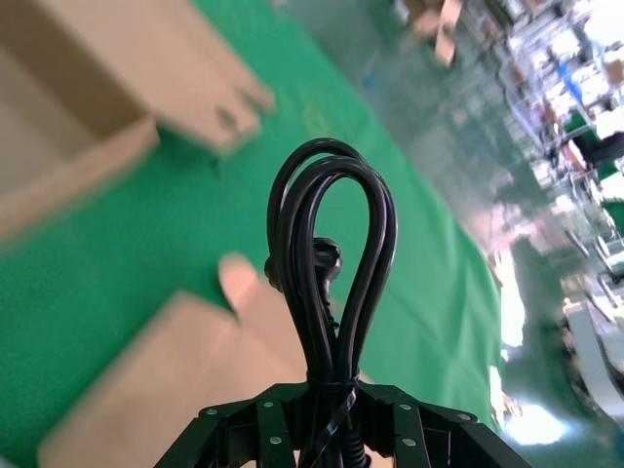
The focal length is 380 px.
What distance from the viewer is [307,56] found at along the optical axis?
0.559m

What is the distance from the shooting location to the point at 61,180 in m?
0.201

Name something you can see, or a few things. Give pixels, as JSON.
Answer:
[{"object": "looped cable", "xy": [332, 264]}]

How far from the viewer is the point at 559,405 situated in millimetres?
2498

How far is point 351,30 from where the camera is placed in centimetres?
282.1

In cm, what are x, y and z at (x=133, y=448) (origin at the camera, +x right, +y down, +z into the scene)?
(-10.4, 12.2, 21.6)

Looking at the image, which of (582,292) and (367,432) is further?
(582,292)

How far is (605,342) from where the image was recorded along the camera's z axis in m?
2.584

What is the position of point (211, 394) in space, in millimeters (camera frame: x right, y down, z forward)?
(-70, 108, 259)

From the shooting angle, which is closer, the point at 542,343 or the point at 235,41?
the point at 235,41

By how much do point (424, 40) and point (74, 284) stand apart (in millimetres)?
4470

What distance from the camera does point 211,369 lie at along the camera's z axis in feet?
0.872

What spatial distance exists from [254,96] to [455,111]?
12.460 feet

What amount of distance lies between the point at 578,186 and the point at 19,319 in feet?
21.542

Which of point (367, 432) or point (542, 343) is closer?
point (367, 432)

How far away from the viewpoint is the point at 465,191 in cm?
305.7

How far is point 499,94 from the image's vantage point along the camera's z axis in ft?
17.787

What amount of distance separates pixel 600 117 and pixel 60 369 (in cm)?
677.5
